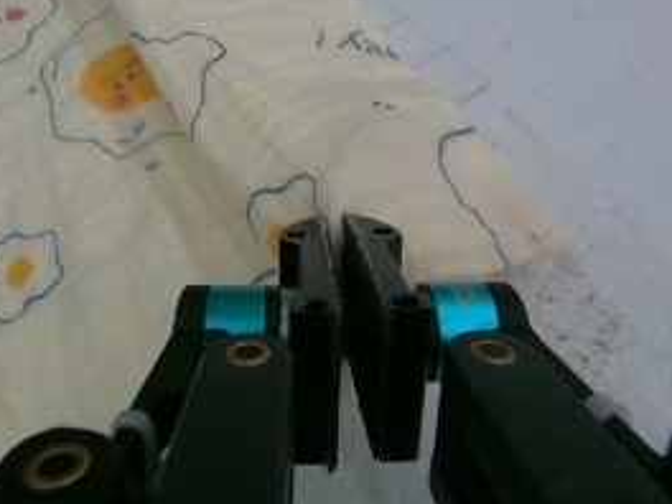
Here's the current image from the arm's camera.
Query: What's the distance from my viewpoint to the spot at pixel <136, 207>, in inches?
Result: The depth is 6 inches.
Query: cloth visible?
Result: Yes
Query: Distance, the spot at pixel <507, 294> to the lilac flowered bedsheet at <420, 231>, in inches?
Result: No lilac flowered bedsheet in view, so I can't say.
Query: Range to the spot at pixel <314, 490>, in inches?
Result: 5 inches or so.
